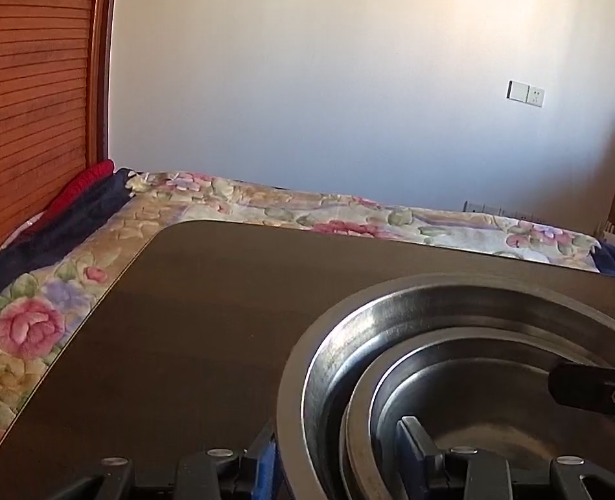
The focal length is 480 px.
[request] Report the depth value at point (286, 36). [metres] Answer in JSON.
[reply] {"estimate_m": 1.95}
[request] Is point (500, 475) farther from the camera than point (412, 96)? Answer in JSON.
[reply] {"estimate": false}
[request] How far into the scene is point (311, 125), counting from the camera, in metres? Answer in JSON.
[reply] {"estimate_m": 2.09}
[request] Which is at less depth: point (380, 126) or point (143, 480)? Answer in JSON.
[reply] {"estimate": "point (143, 480)"}
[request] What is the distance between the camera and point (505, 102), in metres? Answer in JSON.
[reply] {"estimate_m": 1.97}
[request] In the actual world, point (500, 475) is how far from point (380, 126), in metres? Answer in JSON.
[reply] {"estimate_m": 2.10}
